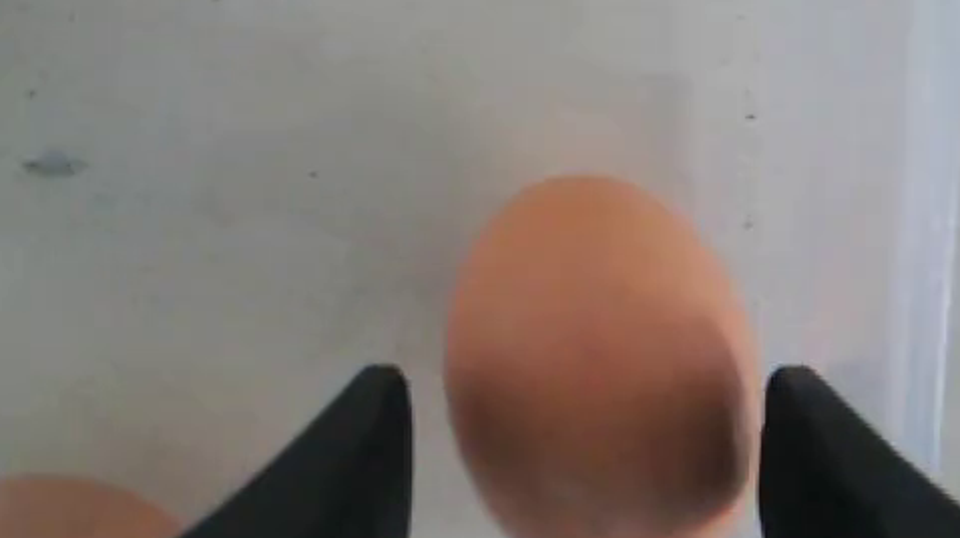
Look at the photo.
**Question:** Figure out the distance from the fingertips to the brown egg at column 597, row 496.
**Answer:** Approximately 0.007 m

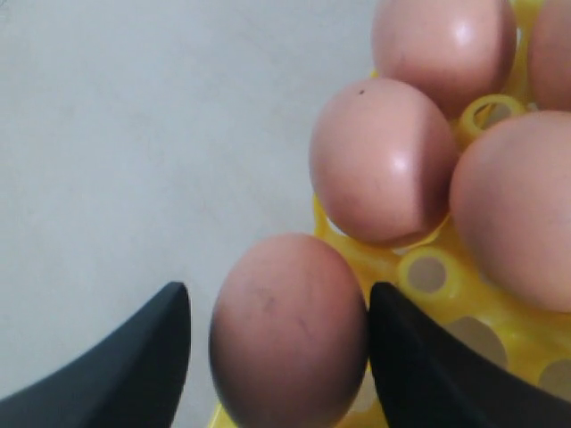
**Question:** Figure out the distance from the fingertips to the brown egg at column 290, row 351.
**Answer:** Approximately 0.023 m

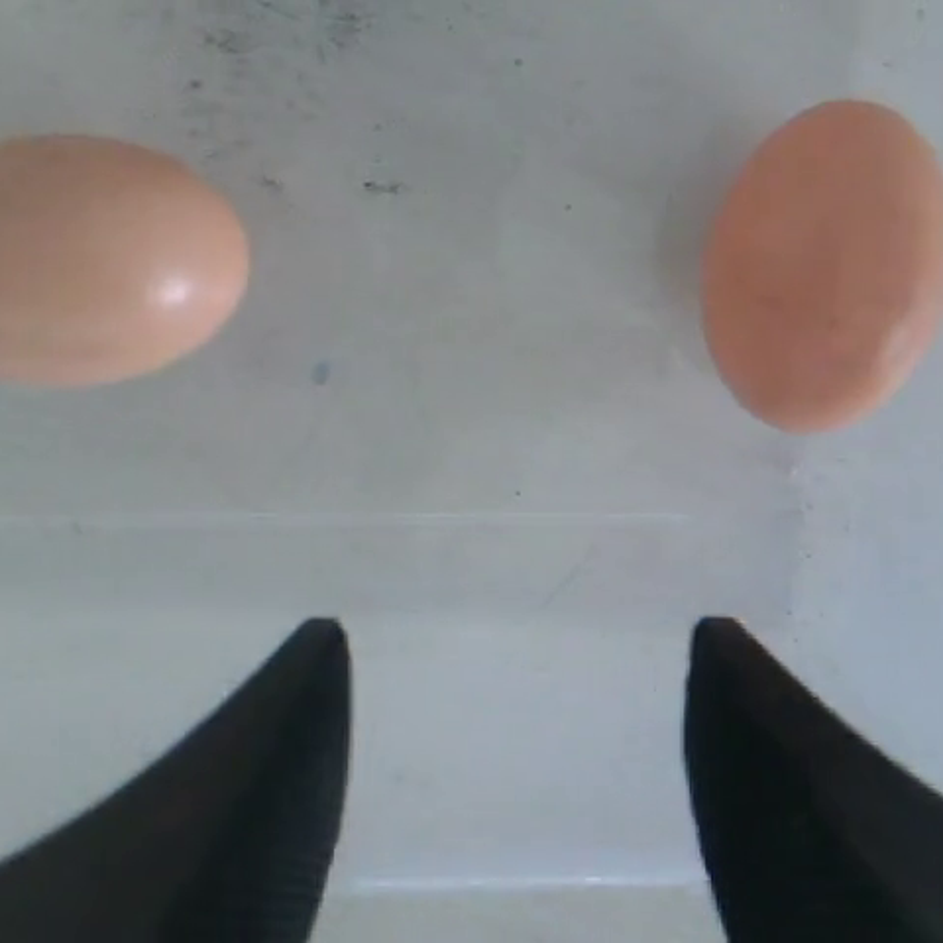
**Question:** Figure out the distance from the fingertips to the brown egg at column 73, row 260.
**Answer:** Approximately 0.091 m

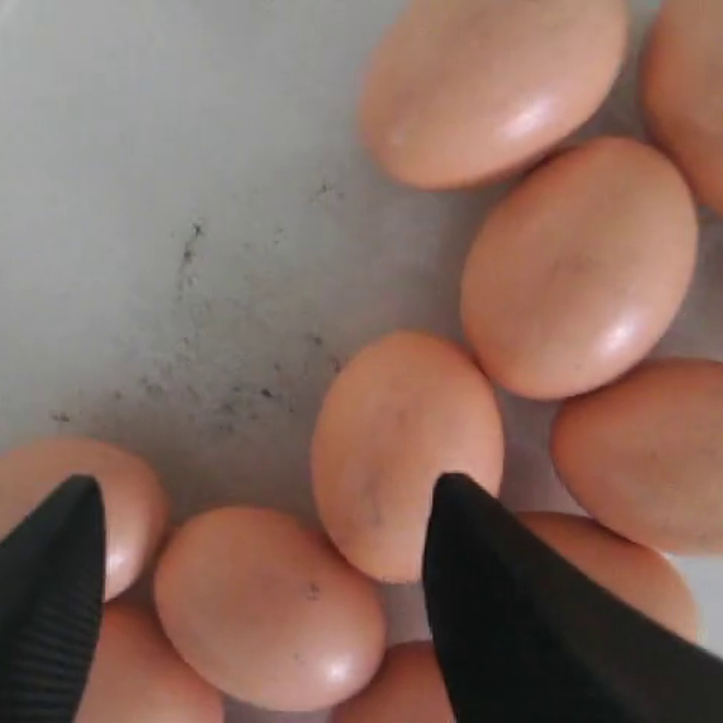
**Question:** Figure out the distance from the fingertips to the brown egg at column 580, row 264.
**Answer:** Approximately 0.081 m

